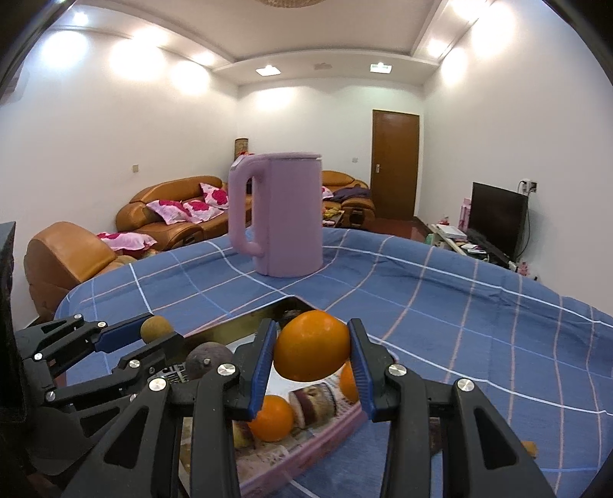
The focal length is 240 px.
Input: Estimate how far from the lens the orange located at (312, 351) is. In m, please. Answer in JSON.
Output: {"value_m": 0.100}
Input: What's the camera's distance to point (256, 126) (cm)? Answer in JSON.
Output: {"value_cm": 393.8}
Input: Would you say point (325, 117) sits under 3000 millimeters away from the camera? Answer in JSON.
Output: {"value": false}
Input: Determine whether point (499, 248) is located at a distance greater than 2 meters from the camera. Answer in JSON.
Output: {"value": false}
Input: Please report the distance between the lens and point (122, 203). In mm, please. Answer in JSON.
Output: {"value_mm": 1934}
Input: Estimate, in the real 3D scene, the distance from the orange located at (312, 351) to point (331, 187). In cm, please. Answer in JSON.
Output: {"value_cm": 384.0}
